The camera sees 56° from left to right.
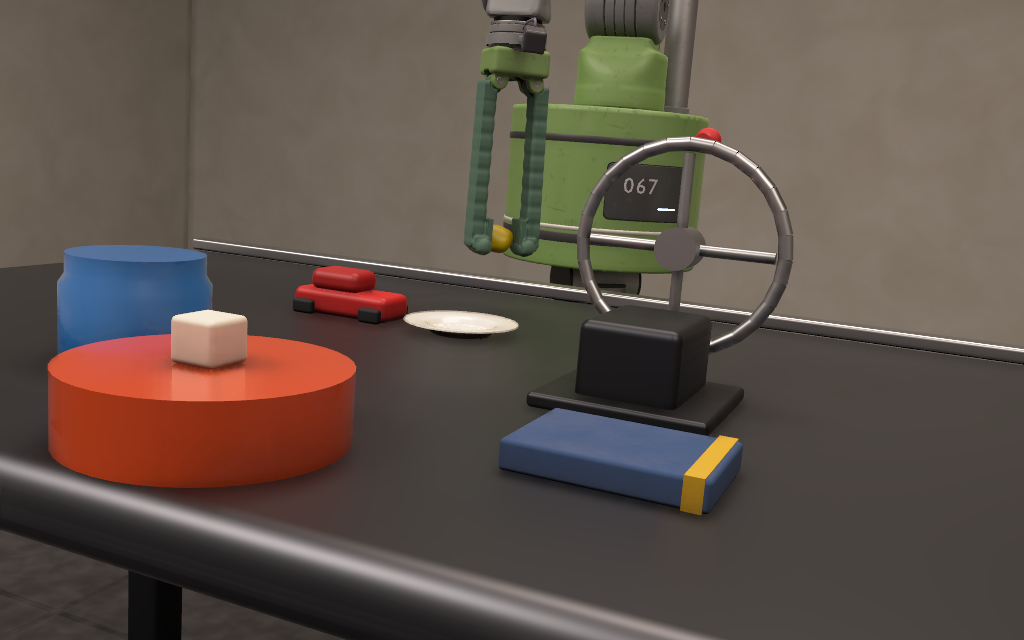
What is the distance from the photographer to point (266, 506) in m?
0.50

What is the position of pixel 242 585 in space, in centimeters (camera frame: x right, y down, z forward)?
(-13.3, 13.1, 47.4)

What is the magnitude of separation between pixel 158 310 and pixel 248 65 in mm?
6565

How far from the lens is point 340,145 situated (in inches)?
260.96

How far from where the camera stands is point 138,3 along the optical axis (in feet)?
21.49

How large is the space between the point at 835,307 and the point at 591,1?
4231mm

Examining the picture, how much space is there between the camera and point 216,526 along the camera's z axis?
484 millimetres

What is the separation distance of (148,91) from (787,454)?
6875 millimetres

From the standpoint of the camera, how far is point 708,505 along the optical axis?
532mm

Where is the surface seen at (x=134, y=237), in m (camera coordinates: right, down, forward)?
(-2.669, -0.583, 6.805)

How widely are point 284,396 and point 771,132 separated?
5.28 meters

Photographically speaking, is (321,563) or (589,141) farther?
(589,141)

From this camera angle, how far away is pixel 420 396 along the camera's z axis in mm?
740

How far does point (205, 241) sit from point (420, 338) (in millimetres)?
694

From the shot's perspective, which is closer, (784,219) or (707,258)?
(784,219)

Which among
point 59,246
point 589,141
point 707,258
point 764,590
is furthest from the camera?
point 59,246

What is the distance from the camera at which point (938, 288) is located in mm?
5195

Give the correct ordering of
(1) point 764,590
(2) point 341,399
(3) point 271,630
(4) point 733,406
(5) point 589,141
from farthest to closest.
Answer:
(3) point 271,630, (5) point 589,141, (4) point 733,406, (2) point 341,399, (1) point 764,590

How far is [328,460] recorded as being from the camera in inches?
22.37

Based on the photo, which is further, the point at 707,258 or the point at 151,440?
the point at 707,258

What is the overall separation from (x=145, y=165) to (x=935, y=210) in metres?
5.16

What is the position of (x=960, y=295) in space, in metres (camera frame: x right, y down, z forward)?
(2.402, -0.131, 5.155)

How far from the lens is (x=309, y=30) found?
661.3cm
